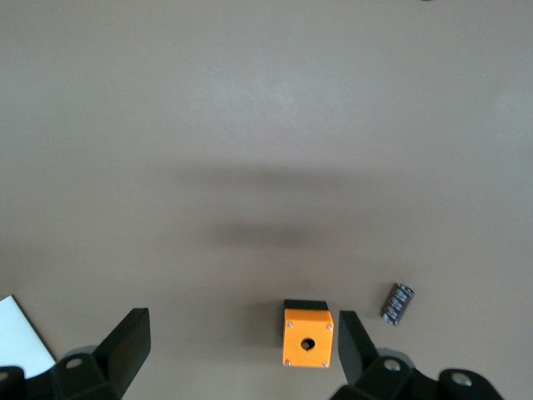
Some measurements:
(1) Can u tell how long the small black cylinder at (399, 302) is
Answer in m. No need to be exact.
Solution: Roughly 0.07 m at its longest.
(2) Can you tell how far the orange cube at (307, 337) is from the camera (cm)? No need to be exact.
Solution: Its depth is about 48 cm.
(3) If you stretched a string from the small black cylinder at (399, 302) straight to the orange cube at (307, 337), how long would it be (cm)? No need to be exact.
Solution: Looks like 16 cm.
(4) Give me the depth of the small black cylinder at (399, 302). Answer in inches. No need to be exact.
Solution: Roughly 20 in from the viewpoint.
